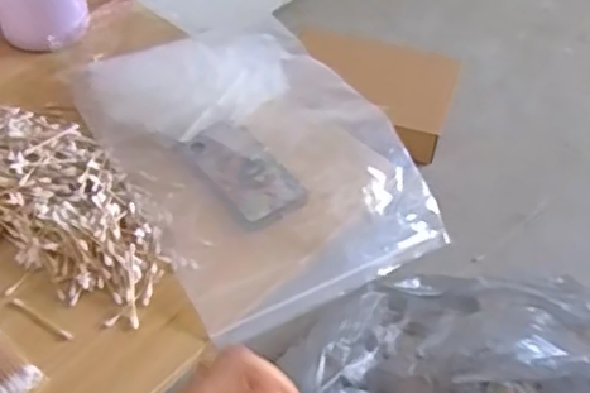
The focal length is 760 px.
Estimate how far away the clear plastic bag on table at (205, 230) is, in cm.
80.5
